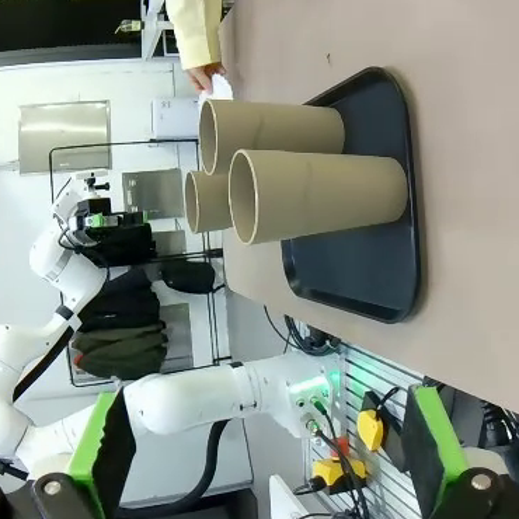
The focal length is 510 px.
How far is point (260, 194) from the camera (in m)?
0.416
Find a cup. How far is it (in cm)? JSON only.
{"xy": [286, 194], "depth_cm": 42.6}
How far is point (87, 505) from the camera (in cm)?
9.5
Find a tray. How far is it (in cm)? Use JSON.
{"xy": [361, 271], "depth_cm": 58.0}
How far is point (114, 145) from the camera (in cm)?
404.5
